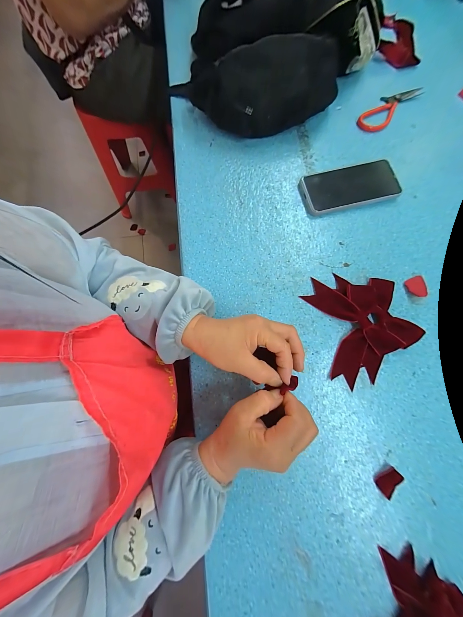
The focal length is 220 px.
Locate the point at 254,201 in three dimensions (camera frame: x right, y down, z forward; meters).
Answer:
(0.041, -0.188, 0.391)

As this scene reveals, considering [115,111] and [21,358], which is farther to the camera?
[115,111]

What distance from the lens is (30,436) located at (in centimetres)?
15.5

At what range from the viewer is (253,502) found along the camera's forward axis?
286mm

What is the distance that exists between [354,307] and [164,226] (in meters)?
1.13

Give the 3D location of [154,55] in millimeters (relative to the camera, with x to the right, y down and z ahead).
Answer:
(-203, -670, 590)

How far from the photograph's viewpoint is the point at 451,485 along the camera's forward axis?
293 millimetres

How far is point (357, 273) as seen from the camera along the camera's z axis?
1.182 feet

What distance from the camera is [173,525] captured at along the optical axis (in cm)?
22.9

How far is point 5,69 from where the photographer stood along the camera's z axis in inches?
50.44

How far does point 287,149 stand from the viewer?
0.41 m

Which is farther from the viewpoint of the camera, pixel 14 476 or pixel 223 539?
pixel 223 539

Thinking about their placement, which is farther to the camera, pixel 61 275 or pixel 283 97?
pixel 283 97

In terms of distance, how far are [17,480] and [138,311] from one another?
0.17 m

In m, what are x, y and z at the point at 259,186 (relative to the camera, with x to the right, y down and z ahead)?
(0.050, -0.218, 0.399)

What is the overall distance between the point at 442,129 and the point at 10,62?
2140mm

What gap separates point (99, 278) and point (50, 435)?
0.18 metres

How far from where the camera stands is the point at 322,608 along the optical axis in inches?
10.31

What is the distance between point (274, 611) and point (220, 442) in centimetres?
21.9

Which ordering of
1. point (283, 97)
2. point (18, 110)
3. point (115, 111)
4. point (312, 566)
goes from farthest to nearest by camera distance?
point (18, 110) → point (115, 111) → point (283, 97) → point (312, 566)

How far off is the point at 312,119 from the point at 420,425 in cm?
55.1

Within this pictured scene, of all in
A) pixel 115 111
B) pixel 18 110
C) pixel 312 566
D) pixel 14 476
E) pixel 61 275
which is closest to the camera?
pixel 14 476

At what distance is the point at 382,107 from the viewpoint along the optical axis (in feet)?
1.42
